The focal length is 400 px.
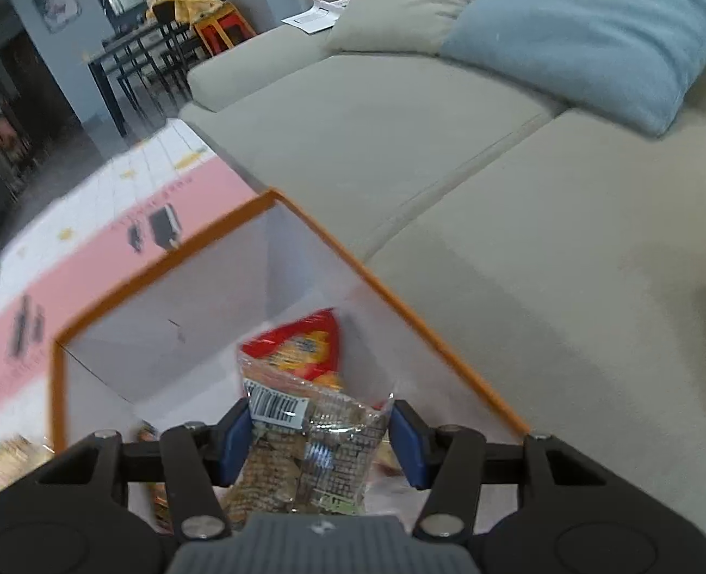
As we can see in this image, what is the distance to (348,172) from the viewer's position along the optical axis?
1.624 ft

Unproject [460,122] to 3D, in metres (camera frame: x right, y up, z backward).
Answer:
(0.146, 0.221, -0.504)

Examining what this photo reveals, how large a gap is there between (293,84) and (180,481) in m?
0.90

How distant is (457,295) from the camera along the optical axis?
324mm

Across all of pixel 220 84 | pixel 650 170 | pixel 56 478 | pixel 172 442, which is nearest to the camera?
pixel 56 478

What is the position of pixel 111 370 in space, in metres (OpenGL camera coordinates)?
(-0.196, -0.066, -0.286)

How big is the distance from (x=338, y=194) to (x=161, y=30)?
328.4cm

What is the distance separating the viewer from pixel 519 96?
516 millimetres

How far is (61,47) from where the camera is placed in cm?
315.3

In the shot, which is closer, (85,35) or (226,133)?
(226,133)

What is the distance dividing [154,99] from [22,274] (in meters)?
3.46

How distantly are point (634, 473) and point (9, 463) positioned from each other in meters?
0.56

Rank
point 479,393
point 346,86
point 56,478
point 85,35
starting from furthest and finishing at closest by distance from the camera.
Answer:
point 85,35, point 346,86, point 479,393, point 56,478

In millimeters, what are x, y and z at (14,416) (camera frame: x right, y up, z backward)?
(-426, -158, -364)

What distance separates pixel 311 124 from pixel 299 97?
15.8 cm

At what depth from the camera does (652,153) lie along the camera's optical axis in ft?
1.16

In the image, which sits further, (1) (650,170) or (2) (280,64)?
(2) (280,64)

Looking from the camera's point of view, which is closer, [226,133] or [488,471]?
[488,471]

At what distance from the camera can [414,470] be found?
9.4cm

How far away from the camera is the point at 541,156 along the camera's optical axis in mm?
408

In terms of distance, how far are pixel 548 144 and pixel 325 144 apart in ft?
1.01

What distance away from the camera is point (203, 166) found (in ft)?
2.13

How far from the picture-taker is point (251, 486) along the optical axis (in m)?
0.12
